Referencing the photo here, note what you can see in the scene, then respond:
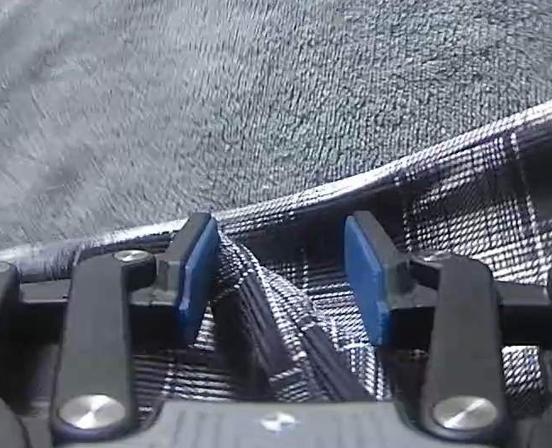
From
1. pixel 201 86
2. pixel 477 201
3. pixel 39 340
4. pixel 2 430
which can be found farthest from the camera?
pixel 201 86

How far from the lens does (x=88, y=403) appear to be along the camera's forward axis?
6.6 cm

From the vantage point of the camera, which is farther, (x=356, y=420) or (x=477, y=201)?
(x=477, y=201)

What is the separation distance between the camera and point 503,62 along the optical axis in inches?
5.80

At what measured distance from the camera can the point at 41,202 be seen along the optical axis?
0.21m

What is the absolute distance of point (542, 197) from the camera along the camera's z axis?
0.13 meters

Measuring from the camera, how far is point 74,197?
200mm

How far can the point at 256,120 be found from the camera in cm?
17.7

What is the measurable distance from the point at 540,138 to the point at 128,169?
0.402ft

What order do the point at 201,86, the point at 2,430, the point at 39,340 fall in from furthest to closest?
1. the point at 201,86
2. the point at 39,340
3. the point at 2,430

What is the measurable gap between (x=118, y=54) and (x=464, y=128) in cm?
12.4

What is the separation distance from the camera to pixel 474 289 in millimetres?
91

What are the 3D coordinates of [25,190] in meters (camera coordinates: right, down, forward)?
(-0.088, -0.009, 0.211)

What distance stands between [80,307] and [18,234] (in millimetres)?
138

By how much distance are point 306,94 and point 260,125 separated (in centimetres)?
1.6

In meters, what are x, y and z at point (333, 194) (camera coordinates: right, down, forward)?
(0.014, -0.007, 0.150)

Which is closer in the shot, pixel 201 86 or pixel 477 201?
pixel 477 201

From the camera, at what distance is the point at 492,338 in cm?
7.8

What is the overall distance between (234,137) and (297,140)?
0.067ft

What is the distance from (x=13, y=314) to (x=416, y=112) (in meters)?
0.11

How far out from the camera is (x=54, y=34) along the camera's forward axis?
0.752 ft

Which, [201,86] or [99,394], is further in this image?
[201,86]

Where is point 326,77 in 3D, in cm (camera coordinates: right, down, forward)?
(1.4, -4.0, 17.0)
